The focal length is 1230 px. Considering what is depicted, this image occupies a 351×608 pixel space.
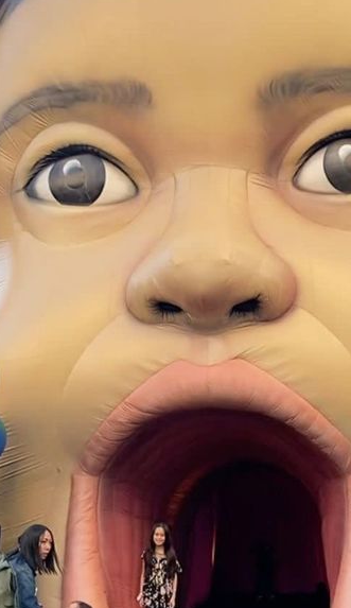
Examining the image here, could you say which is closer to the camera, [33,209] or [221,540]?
[33,209]

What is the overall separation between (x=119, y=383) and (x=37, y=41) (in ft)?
10.0

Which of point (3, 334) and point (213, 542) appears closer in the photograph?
point (3, 334)

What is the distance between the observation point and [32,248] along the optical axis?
10.7 m

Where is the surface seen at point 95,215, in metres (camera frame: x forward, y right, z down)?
(10.48, -0.67, -0.74)

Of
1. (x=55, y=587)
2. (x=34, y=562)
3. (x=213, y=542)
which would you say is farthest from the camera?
(x=213, y=542)

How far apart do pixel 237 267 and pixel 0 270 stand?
2.57 metres

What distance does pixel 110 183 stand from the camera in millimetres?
10460

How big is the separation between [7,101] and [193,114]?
68.4 inches

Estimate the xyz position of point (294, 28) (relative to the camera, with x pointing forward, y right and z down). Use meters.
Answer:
(9.97, 0.95, -2.19)

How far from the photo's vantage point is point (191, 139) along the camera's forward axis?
10.1 m

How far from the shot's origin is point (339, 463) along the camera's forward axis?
9654 millimetres

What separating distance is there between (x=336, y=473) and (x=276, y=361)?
1151 mm

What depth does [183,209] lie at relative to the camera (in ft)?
32.2

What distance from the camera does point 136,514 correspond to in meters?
11.0

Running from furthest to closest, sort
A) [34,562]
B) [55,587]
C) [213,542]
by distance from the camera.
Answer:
[213,542]
[55,587]
[34,562]

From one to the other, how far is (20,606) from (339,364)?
3.77 m

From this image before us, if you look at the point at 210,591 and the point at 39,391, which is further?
the point at 210,591

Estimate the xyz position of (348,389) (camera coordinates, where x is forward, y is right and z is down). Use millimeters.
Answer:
(9515, 1345, 667)

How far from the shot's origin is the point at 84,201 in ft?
34.7

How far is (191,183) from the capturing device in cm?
998

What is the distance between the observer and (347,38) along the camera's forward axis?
995 cm

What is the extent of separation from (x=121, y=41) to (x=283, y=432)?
11.4ft
